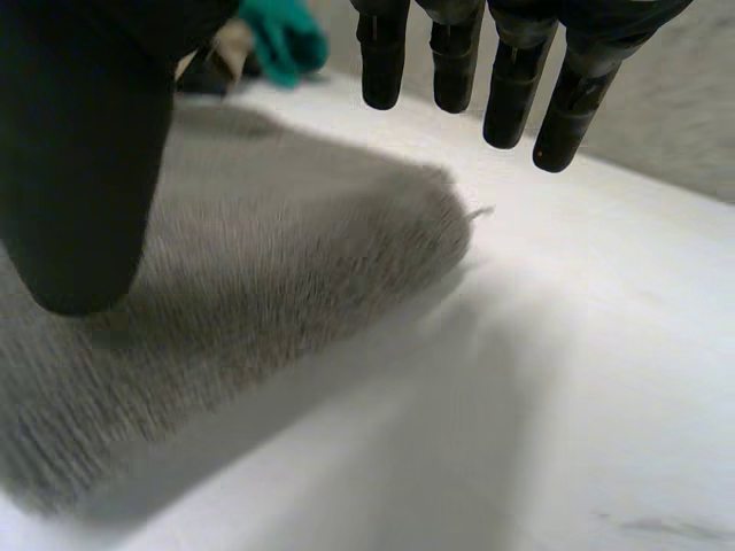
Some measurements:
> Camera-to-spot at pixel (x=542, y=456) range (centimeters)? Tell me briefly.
15.9 centimeters.
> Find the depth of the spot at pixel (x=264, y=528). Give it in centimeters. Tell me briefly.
Around 12.4 centimeters.
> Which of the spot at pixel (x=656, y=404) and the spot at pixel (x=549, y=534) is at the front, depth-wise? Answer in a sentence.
That's the spot at pixel (x=549, y=534).
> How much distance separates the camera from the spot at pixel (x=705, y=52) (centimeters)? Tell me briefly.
48.1 centimeters or so.
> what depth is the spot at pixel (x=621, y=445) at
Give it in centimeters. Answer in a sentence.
I'd estimate 16.9 centimeters.
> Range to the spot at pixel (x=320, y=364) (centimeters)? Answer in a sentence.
It's 18.1 centimeters away.
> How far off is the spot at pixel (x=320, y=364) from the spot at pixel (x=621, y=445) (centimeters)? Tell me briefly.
Straight line: 11.8 centimeters.
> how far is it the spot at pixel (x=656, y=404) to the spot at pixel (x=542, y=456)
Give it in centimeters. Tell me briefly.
Approximately 6.9 centimeters.
